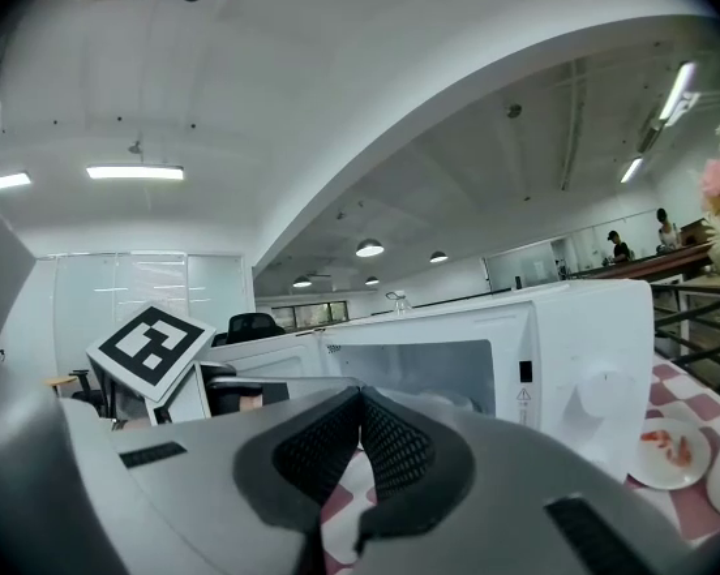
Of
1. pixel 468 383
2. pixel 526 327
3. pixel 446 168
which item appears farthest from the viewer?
pixel 446 168

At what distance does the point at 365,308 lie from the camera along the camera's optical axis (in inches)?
259.47

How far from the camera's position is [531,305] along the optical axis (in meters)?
0.142

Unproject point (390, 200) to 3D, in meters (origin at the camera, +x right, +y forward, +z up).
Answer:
(0.639, 3.957, 1.849)

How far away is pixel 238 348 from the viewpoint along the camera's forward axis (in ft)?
0.869

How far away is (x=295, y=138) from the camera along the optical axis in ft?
6.793

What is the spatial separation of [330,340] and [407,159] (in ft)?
11.504

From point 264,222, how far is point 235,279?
1118 millimetres

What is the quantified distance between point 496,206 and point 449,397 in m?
5.755

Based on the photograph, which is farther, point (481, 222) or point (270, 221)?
point (481, 222)

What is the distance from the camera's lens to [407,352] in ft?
1.748

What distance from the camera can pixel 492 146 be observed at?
2615 millimetres

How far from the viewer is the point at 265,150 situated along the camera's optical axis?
7.733 ft

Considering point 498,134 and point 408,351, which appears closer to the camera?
point 408,351

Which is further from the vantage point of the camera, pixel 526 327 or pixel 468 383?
pixel 468 383

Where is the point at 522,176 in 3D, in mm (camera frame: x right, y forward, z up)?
(3526, 3265, 2472)

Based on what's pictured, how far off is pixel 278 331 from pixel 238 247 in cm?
261.9

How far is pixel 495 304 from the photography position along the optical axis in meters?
0.171

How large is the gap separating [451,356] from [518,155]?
4.460 m

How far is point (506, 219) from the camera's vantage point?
4279mm

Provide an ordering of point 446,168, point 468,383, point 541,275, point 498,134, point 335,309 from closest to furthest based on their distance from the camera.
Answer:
point 468,383 → point 498,134 → point 446,168 → point 541,275 → point 335,309

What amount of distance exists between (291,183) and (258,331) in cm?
182.9

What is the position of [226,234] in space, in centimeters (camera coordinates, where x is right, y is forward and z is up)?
(-235.6, 306.4, 96.0)
